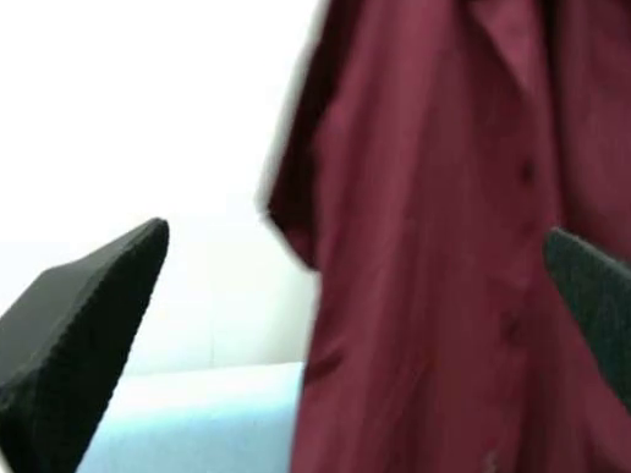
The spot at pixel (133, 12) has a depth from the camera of 589 mm.
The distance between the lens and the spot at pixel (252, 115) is 657 mm.
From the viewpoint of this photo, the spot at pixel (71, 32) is 574 mm away.
